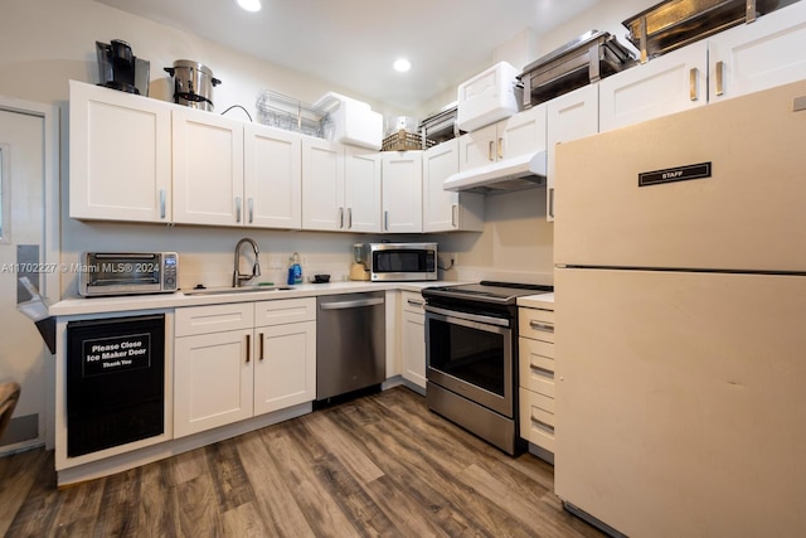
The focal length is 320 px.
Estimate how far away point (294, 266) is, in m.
2.88
